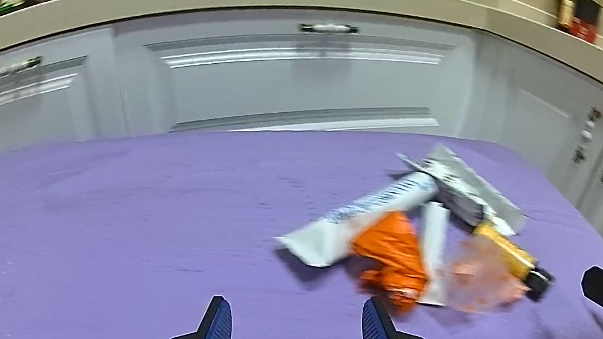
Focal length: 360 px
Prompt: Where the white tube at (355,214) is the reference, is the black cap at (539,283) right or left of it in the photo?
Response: right

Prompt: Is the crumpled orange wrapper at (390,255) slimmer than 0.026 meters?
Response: nope

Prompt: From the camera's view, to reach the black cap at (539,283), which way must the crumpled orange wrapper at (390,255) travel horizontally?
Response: right

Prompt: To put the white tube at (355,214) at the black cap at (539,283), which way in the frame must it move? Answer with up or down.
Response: down

